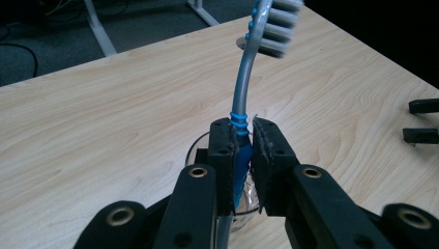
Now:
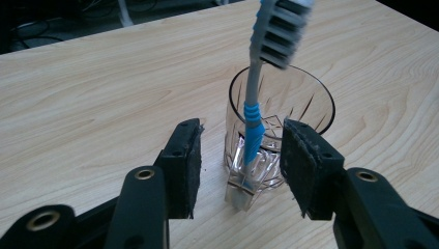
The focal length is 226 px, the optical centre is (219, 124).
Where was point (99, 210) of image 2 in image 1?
on the gripper
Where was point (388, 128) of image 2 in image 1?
[339, 159]
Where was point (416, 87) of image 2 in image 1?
[365, 116]
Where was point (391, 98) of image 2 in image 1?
[343, 128]
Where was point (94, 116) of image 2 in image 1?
[61, 166]
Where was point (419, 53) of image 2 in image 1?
[369, 80]
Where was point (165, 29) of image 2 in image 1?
[132, 62]
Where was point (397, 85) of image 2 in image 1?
[348, 115]
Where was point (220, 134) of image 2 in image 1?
hidden
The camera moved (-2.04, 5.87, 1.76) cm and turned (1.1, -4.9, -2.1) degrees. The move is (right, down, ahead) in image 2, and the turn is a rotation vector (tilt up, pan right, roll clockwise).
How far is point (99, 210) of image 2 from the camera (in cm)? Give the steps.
Same point in image 1: it moves with the camera, so can't triangulate
Estimated depth ≈ 6.3 cm
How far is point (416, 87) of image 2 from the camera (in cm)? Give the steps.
Same point in image 1: (365, 116)
Lens distortion: small
Without the rotation = (365, 116) rotated by (-1.1, 4.9, 2.1) degrees = (394, 126)
Parallax in y = 126 - 87 = 39 px
Pixels from centre = 126 - 124 = 2 px
Depth = (focal length · move down - pixels from centre · move ahead) / parallax = (226 · 5.87 - 2 · 1.76) / 39 = (1326.62 - 3.52) / 39 = 1323.1 / 39 = 33.9 cm
